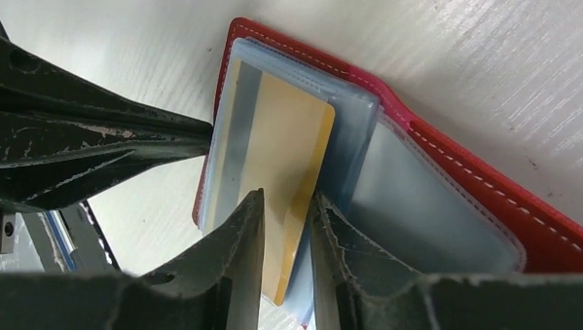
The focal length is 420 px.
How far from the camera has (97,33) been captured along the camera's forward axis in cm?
25.6

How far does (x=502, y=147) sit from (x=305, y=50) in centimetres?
7.5

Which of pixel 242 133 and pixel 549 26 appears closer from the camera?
pixel 549 26

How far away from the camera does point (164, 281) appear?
0.07 metres

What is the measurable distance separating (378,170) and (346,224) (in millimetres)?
32

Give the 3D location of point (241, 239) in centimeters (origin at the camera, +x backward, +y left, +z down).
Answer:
(-9.8, 1.1, 1.7)

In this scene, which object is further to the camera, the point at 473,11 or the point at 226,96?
the point at 226,96

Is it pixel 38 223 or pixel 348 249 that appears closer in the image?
pixel 348 249

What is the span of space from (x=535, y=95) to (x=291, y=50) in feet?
0.28

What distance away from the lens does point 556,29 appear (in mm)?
104

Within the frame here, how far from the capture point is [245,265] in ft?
0.32

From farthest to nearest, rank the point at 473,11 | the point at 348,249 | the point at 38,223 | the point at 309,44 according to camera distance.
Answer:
the point at 38,223 → the point at 309,44 → the point at 473,11 → the point at 348,249

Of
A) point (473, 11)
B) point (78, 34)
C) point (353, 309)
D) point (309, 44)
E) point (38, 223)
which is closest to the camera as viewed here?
point (353, 309)

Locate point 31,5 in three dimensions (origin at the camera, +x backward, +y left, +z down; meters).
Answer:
(-0.317, 0.200, -0.123)

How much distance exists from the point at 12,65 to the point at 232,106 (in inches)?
2.97

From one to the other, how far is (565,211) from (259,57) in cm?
10.9

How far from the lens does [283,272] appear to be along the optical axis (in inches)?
6.38

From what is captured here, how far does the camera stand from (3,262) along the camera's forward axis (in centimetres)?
45.7

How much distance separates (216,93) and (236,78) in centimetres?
2.8

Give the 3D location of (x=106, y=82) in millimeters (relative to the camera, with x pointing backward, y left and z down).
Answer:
(-257, 114, -51)

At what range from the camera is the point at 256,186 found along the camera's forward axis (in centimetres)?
16.6

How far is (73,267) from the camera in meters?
0.33

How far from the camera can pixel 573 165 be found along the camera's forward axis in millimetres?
106
